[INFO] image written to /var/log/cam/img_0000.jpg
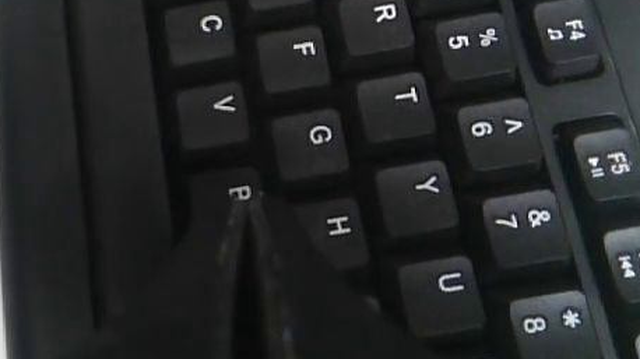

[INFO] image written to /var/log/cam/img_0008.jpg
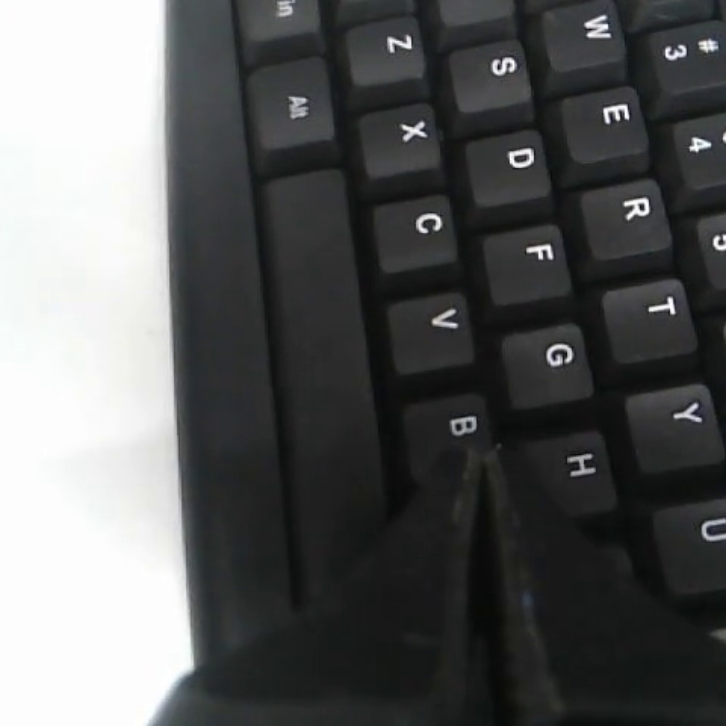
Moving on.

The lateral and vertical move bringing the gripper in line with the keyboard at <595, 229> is 2.1 cm right and 4.4 cm up.
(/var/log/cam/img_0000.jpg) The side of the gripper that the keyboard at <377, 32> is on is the right.
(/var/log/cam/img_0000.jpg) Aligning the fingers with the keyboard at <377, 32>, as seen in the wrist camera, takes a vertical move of 3.3 cm up.
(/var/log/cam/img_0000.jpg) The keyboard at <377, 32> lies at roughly 14.7 cm from the camera.
